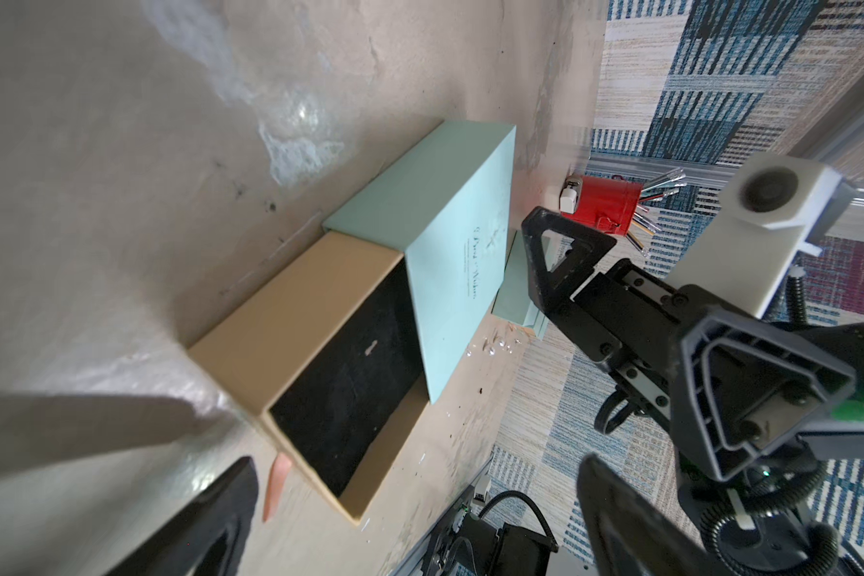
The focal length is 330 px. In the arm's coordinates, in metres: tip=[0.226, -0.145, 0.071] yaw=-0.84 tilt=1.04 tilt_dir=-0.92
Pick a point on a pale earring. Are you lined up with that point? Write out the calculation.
Pale earring: pixel (370, 348)
Spot straight below the gripper: (345, 423)
Error right in the picture: about 0.015 m
Error up in the picture: about 0.019 m
Picture right, in the arm's axes = (cos(yaw), sin(yaw)) = (cos(-0.84), sin(-0.84)) = (0.667, -0.745)
Picture up, in the arm's axes = (-sin(yaw), cos(yaw)) = (0.745, 0.667)
Move = error right * picture right + error up * picture up = 0.015 * (0.667, -0.745) + 0.019 * (0.745, 0.667) = (0.024, 0.001) m
Goal = tip + move = (0.226, -0.145) + (0.024, 0.001) = (0.250, -0.144) m
Distance to move = sqrt(0.024^2 + 0.001^2) = 0.024 m
Lined up (within 0.02 m)? 0.024 >= 0.02, so no
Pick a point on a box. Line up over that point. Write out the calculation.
Box: pixel (463, 228)
Spot straight below the gripper: (345, 423)
Error right in the picture: about 0.061 m
Error up in the picture: about 0.044 m
Picture right, in the arm's axes = (cos(yaw), sin(yaw)) = (cos(-0.84), sin(-0.84)) = (0.667, -0.745)
Picture up, in the arm's axes = (-sin(yaw), cos(yaw)) = (0.745, 0.667)
Move = error right * picture right + error up * picture up = 0.061 * (0.667, -0.745) + 0.044 * (0.745, 0.667) = (0.073, -0.016) m
Goal = tip + move = (0.226, -0.145) + (0.073, -0.016) = (0.299, -0.161) m
Distance to move = sqrt(0.073^2 + (-0.016)^2) = 0.075 m
Lined up before moving (within 0.02 m)? 0.075 >= 0.02, so no
